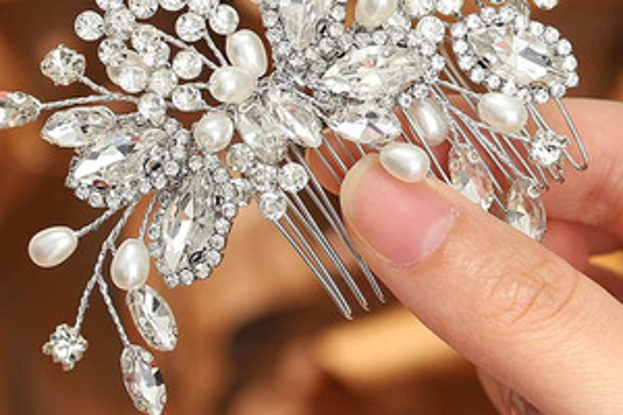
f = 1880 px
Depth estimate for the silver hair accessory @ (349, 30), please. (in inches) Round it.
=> about 10in
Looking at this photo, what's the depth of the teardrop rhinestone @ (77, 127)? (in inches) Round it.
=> about 10in
